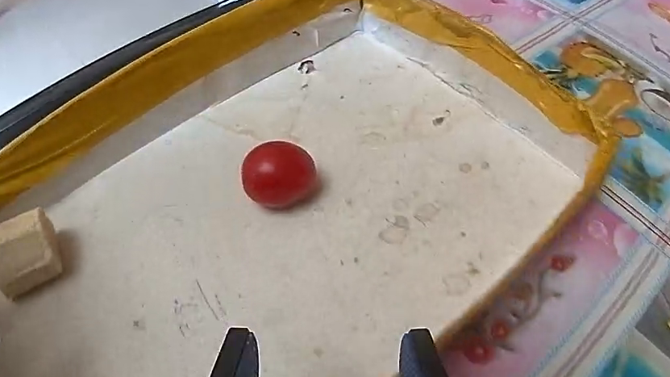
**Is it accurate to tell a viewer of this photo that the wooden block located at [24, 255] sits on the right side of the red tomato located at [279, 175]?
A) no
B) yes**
A

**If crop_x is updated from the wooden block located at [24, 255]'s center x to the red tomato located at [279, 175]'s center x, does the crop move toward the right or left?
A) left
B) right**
B

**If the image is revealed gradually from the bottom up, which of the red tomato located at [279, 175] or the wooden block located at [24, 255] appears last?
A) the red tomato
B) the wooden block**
A

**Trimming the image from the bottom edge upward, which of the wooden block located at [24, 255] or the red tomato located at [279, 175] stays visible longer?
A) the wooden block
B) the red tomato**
B

